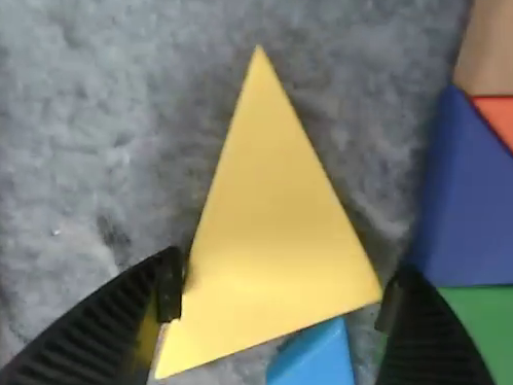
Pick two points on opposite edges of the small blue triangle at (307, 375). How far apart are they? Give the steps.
True span ≈ 2.5 cm
Endpoints: (266, 382), (353, 369)
Span in pixels = √((353 − 266)² + (382 − 369)²) = 88 px
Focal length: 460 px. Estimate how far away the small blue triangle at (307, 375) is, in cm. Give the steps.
Distance = focal length × true span ÷ span in pixels = 460 × 2.5 ÷ 88 = 13.1 cm
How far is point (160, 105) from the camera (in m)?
0.10
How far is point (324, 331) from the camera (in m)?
0.13
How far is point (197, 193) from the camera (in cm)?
11.4
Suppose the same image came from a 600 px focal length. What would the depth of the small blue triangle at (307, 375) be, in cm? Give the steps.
Distance = focal length × true span ÷ span in pixels = 600 × 2.5 ÷ 88 = 17.0 cm
